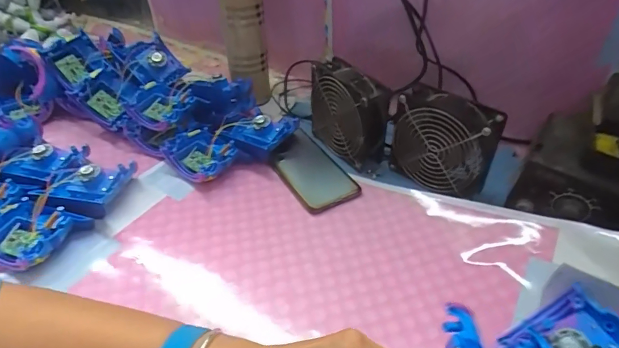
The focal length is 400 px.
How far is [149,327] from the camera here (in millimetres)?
301

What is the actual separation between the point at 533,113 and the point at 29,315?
616mm

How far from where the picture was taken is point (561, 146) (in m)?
0.441

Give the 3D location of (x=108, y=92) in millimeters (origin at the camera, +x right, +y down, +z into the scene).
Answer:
(-299, -122, 600)

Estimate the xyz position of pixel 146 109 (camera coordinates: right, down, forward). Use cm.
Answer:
(-22.9, -9.0, 56.3)

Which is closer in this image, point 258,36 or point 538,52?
point 538,52

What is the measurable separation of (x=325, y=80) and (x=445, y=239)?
250 mm

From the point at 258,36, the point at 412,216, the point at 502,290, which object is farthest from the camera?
the point at 258,36

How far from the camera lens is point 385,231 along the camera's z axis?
46.5 cm

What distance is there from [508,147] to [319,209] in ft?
1.011

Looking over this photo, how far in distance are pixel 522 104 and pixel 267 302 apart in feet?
1.460

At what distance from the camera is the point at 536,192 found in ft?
1.449

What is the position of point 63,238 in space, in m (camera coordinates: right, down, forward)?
(-0.267, 0.070, 0.438)

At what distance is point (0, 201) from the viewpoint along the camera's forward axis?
0.455 meters

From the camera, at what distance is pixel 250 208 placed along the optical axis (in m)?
0.495

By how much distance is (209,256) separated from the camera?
1.450 ft

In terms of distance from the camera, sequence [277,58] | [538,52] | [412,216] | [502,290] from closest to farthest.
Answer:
[502,290]
[412,216]
[538,52]
[277,58]

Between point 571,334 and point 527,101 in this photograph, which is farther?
point 527,101

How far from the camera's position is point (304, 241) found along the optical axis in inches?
18.15

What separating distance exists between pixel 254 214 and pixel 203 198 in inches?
3.01

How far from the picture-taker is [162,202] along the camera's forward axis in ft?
1.670

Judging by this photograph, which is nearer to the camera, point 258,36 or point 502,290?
point 502,290

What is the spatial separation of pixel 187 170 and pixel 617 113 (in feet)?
1.663
